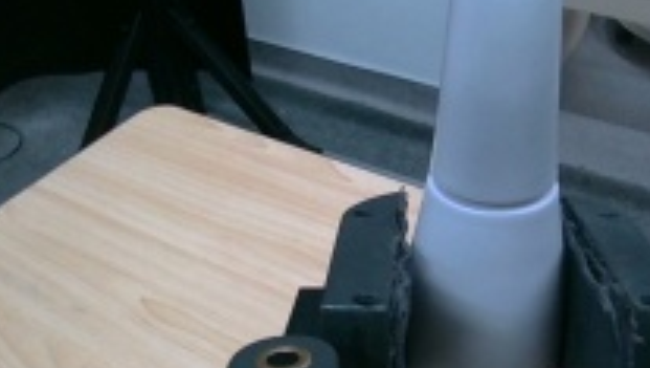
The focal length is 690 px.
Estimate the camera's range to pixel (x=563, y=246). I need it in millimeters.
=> That's 91 mm.
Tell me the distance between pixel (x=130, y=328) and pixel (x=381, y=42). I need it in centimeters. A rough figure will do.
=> 127 cm
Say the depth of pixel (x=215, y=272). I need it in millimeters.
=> Pixel (x=215, y=272) sits about 466 mm away.
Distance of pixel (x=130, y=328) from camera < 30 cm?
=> no
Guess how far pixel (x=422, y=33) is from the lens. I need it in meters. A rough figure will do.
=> The camera is 1.54 m from pixel (x=422, y=33).
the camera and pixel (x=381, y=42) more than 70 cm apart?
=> yes
